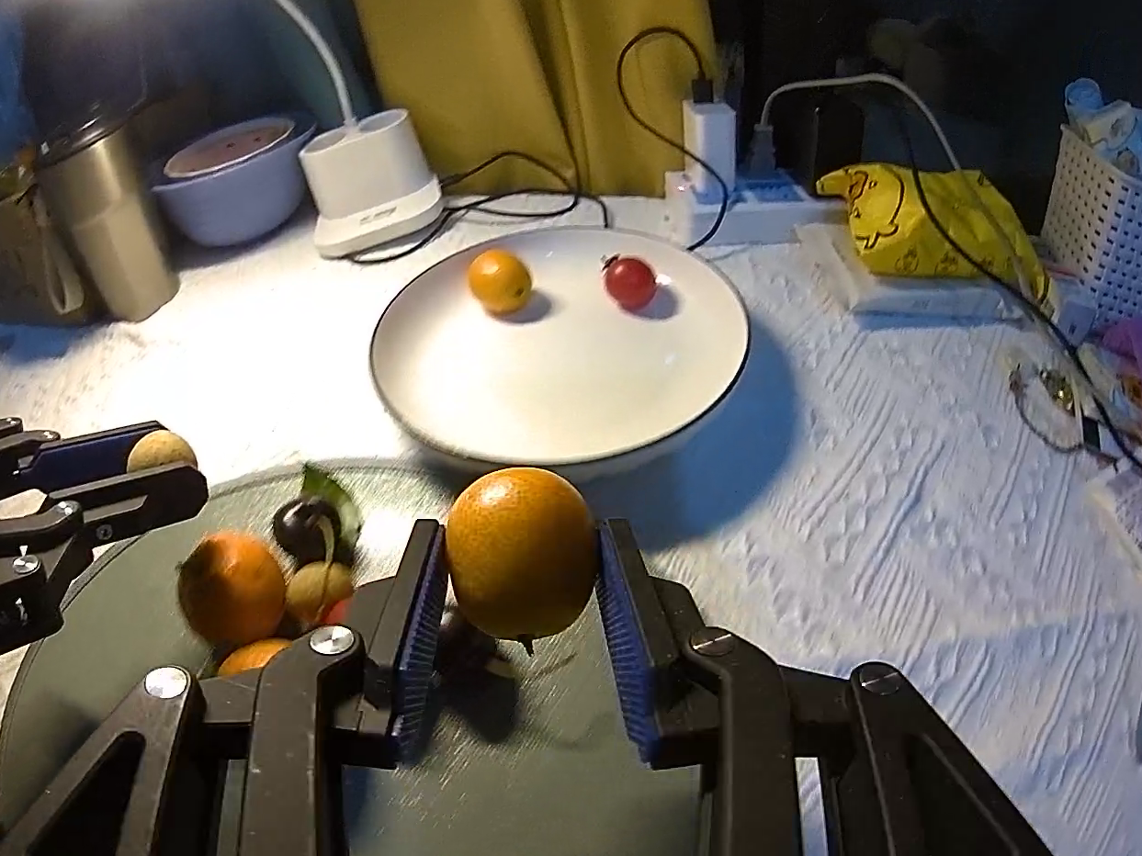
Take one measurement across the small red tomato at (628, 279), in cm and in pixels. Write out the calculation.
Actual size ~ 3.0 cm
Endpoints: (608, 259), (650, 301)
Apparent size = sqrt((650 - 608)**2 + (301 - 259)**2) = 59 px
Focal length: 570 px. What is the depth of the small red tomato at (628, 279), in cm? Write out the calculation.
Depth = focal length * actual size / apparent size = 570 * 3.0 / 59 = 29.0 cm
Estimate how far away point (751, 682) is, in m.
0.07
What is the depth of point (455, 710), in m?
0.15
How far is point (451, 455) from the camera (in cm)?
20.0
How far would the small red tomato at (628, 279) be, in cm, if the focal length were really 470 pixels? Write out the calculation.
Depth = focal length * actual size / apparent size = 470 * 3.0 / 59 = 23.9 cm
